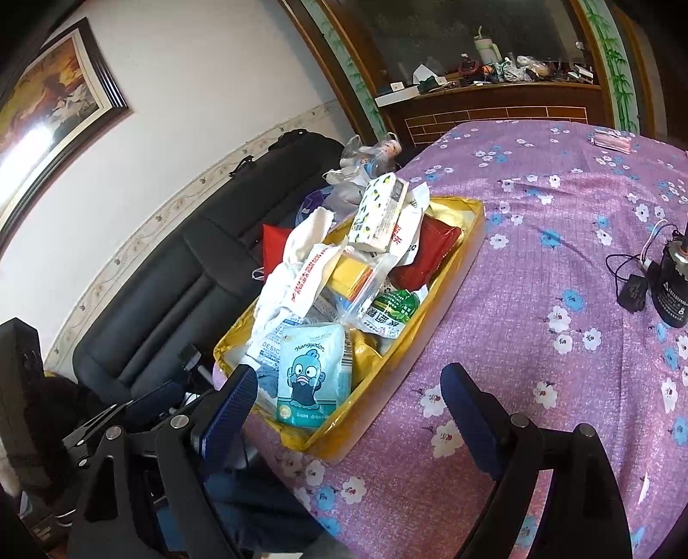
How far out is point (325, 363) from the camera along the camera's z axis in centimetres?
17.4

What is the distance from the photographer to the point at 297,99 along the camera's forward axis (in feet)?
4.458

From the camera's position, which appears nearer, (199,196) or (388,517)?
(388,517)

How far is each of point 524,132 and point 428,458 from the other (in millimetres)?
690

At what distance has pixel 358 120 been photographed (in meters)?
1.433

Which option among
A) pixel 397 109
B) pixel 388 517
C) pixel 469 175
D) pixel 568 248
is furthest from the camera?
pixel 397 109

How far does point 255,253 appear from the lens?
1095mm

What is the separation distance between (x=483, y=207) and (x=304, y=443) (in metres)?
0.283

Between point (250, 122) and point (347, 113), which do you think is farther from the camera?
point (347, 113)

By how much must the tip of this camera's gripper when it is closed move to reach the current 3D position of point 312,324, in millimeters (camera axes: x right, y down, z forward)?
(-28, -15, 67)

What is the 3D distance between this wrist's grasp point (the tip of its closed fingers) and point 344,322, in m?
0.090

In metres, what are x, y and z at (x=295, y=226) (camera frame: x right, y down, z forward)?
(-0.245, -0.320, 1.189)

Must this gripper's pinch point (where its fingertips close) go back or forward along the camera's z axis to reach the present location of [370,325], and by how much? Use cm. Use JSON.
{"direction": "forward", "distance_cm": 7.8}

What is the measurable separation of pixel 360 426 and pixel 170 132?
58.84 inches

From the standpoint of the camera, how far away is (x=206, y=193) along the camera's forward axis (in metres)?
1.147

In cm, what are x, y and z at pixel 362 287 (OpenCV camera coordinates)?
(1.2, -0.6, 20.8)

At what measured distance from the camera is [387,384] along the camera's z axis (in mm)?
176

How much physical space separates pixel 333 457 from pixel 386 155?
4.042 ft

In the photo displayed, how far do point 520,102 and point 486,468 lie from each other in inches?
51.74

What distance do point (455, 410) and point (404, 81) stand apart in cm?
161.1

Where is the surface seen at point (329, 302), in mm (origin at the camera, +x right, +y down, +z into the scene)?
(-16, 6, 225)

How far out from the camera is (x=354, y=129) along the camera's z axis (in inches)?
57.50

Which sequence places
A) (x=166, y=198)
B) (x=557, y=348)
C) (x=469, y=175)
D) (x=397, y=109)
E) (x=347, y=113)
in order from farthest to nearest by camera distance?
(x=347, y=113) > (x=397, y=109) > (x=166, y=198) > (x=469, y=175) > (x=557, y=348)

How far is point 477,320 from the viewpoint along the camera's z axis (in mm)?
211

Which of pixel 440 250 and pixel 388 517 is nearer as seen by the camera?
pixel 388 517

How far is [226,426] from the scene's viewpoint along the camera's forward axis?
0.078m

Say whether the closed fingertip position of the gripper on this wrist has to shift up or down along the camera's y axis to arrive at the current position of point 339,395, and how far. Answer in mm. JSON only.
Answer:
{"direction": "down", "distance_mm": 31}
